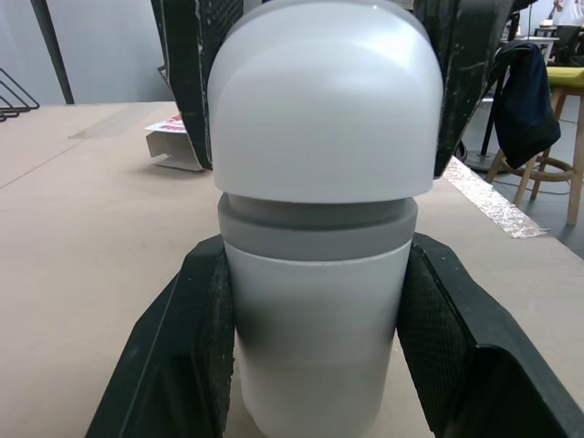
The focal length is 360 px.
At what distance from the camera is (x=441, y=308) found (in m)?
0.063

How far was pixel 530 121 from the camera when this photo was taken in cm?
95.7

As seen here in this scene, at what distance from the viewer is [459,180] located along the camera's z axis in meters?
0.293

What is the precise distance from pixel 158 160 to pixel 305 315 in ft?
0.996

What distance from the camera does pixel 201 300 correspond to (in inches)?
2.48

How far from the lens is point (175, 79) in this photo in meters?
0.066

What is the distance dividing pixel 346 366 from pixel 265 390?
21 millimetres

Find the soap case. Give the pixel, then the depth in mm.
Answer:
(319, 119), 54 mm

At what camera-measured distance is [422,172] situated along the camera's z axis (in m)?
0.061

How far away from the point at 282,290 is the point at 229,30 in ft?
0.161

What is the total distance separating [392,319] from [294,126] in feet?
0.156

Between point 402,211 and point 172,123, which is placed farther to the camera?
point 172,123

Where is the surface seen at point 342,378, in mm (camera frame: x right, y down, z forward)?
(11, 34, 76)

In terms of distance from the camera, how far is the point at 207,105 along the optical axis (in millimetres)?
69

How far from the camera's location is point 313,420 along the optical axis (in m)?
0.081

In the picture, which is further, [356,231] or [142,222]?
[142,222]

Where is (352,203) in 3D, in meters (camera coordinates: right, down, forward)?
(0.010, -0.002, 0.060)

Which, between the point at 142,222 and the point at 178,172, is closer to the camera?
the point at 142,222
